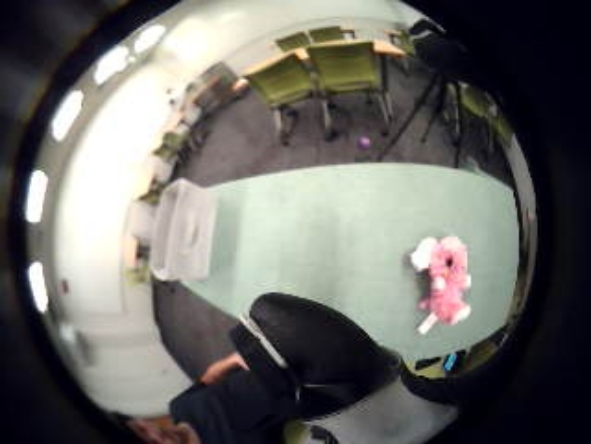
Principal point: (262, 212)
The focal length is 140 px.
[INFO] the surface at <313, 241> distance from viewpoint: 31.9 cm
[INFO] lens-to-surface at <318, 293> distance: 28.3 cm
[INFO] the surface at <220, 252> depth value: 47.6 cm
[INFO] closer: the surface at <207, 259> or the surface at <364, 204>: The surface at <364, 204>
[INFO] depth to the surface at <220, 271>: 45.8 cm
[INFO] the surface at <337, 145> depth (from camera): 108.5 cm
[INFO] Euclidean distance the surface at <364, 204> to the surface at <313, 241>: 14.3 cm
